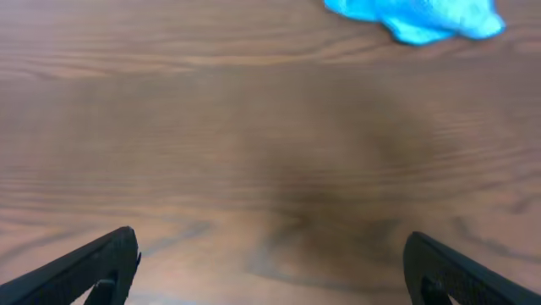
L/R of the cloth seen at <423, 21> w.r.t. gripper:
right
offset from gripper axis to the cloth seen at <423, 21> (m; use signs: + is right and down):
(0.17, -0.08)
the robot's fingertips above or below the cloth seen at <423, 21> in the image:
below
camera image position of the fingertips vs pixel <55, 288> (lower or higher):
higher
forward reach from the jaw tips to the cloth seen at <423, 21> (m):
0.26
